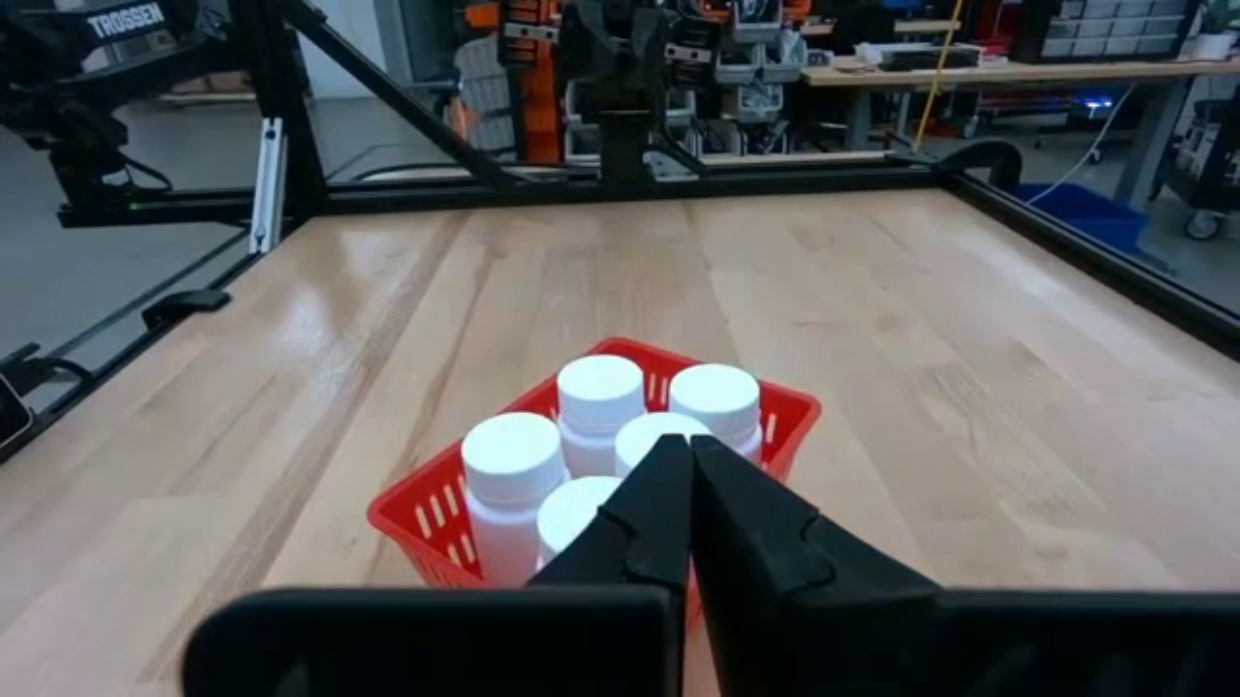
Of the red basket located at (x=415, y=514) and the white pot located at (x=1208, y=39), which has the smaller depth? The red basket.
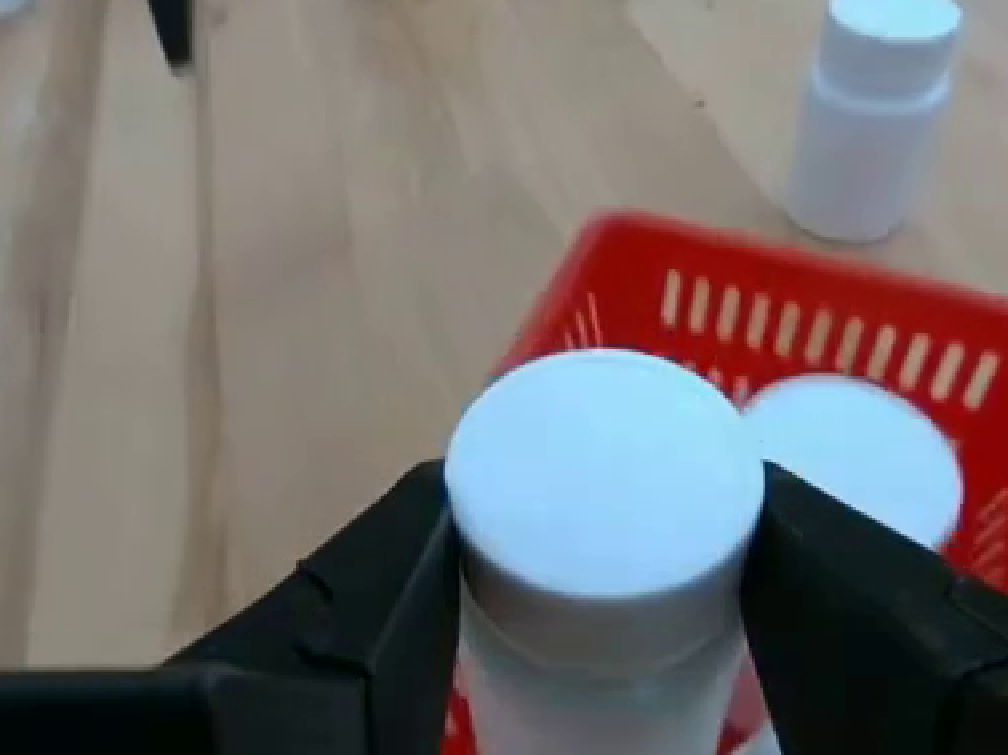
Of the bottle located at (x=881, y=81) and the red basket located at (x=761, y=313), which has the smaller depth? The red basket.
